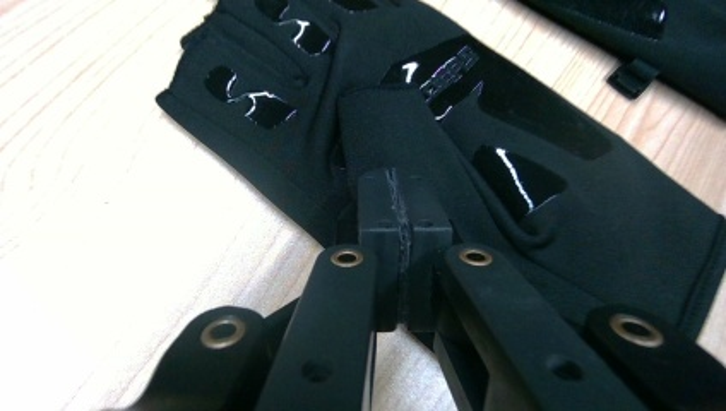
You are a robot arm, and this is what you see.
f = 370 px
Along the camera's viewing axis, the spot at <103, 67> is 5.1 inches out.
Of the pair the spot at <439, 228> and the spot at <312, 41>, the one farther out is the spot at <312, 41>.
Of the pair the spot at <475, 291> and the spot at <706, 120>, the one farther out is the spot at <706, 120>.
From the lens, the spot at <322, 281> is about 2.7 inches away.
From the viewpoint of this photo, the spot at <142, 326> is 4.1 inches away.
